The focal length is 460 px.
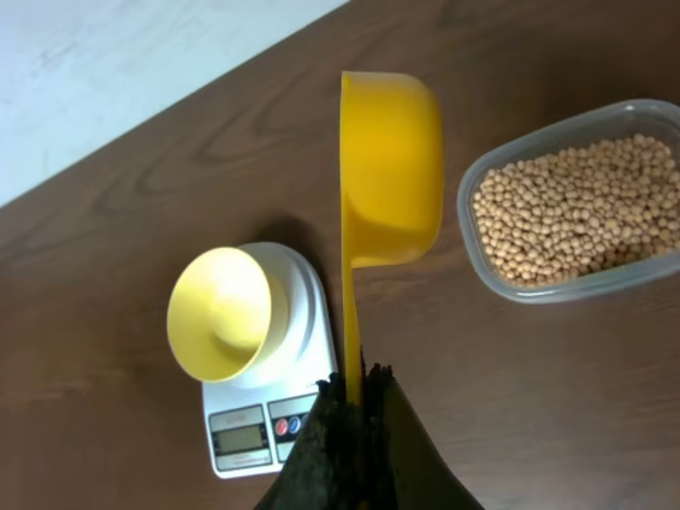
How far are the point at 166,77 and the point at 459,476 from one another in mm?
565

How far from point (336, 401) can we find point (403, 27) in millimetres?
493

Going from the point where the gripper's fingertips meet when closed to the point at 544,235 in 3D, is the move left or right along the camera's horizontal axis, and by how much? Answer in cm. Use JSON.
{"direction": "right", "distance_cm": 14.3}

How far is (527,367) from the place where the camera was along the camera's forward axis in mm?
362

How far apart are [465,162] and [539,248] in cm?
13.6

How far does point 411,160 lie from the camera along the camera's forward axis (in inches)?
4.21

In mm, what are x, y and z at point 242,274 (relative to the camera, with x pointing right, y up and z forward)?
(-94, -18, 449)

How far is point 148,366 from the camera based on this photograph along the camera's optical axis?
550mm

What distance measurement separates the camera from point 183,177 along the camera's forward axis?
0.596m

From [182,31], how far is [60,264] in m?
0.382

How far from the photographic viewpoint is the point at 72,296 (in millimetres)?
645

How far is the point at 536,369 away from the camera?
0.359 meters

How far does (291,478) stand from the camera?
0.213 feet

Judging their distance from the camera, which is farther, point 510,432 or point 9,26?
point 9,26

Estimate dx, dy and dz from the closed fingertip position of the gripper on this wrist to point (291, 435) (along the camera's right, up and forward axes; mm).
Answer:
(-46, -132, 329)

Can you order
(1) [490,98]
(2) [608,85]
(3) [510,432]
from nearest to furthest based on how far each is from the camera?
(3) [510,432], (2) [608,85], (1) [490,98]

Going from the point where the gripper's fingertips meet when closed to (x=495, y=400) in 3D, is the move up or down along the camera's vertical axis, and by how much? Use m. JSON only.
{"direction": "down", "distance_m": 0.082}

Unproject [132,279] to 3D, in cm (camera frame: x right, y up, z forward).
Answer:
(-26.8, -3.2, 59.6)

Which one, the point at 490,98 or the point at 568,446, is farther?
the point at 490,98

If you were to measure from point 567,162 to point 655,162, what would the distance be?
5.7cm

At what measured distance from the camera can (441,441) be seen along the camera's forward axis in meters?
0.379

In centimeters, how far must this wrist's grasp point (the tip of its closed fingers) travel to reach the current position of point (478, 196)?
27.9

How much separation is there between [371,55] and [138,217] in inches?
14.51

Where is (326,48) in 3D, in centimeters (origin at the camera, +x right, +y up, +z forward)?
(-1.5, 24.1, 53.5)

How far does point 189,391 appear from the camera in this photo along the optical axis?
1.682 feet

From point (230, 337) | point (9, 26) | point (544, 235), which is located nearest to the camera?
point (544, 235)
